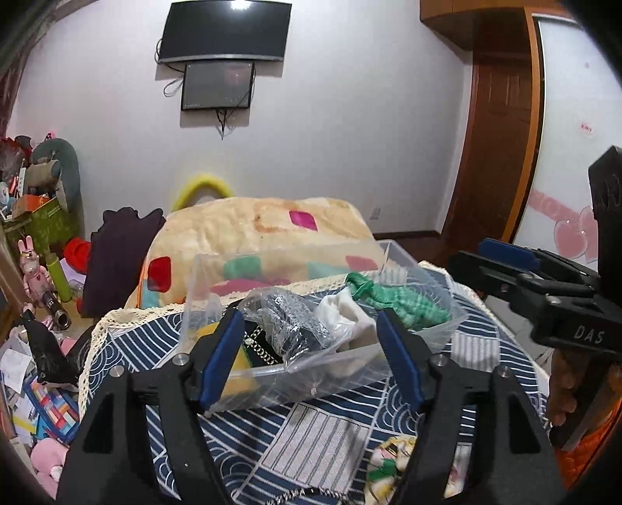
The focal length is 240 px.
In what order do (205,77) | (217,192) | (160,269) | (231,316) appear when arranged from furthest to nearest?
1. (217,192)
2. (205,77)
3. (160,269)
4. (231,316)

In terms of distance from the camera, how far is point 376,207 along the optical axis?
73.42 inches

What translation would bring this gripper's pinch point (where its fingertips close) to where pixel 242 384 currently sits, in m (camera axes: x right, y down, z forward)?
(-0.048, 0.059, 0.013)

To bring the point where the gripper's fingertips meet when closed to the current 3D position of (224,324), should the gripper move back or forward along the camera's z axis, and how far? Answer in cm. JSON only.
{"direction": "back", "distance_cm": 3.1}

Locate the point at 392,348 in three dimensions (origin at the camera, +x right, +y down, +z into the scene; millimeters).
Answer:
(35, 42, 92)

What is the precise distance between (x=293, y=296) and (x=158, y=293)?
17.89 inches

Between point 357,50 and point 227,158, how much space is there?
1.138 meters

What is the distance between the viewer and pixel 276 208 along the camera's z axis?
75.7 centimetres

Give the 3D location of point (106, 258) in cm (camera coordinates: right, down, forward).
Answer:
(-54.1, 1.9, 45.8)

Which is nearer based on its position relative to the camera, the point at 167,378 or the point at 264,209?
the point at 167,378

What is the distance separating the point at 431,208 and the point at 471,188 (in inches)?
18.35

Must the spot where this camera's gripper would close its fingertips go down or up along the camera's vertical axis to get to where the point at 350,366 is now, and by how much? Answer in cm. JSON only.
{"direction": "down", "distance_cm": 5.3}

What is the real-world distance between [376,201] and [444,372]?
1.879m

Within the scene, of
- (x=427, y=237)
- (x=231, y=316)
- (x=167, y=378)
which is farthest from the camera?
(x=427, y=237)

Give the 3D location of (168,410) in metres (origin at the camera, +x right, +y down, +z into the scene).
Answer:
(-0.042, 0.047, 0.049)

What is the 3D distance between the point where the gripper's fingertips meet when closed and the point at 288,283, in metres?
0.186

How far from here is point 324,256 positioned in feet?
1.018

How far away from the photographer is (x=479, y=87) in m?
1.387

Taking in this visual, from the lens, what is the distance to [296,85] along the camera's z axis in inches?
46.90

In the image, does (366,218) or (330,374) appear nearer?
(330,374)

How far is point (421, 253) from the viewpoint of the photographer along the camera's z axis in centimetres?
197.1

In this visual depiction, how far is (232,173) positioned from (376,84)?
1166 millimetres

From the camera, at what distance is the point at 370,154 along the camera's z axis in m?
1.602

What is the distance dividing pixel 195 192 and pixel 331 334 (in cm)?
138.6

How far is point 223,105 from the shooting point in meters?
1.059

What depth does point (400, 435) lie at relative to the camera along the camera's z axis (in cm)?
15.4

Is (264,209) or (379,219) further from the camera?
(379,219)
